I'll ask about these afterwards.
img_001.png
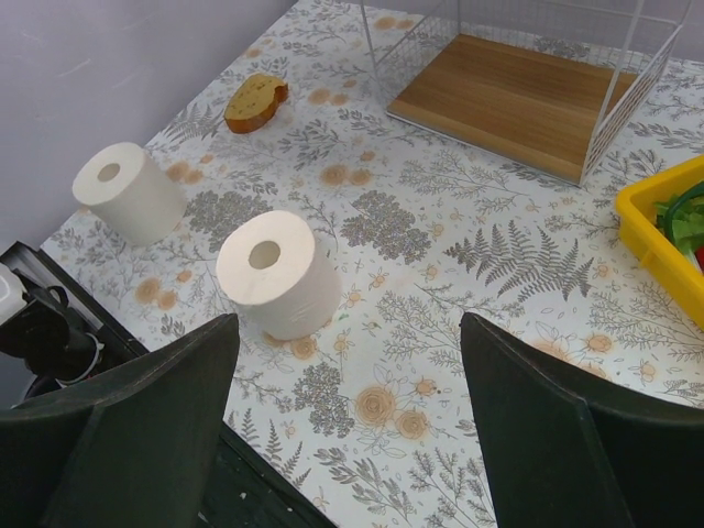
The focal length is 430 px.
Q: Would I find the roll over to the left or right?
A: left
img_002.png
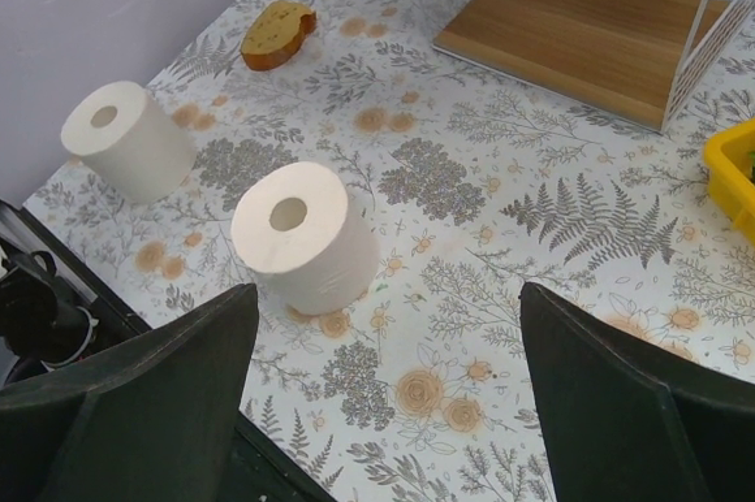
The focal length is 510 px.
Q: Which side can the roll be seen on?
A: left
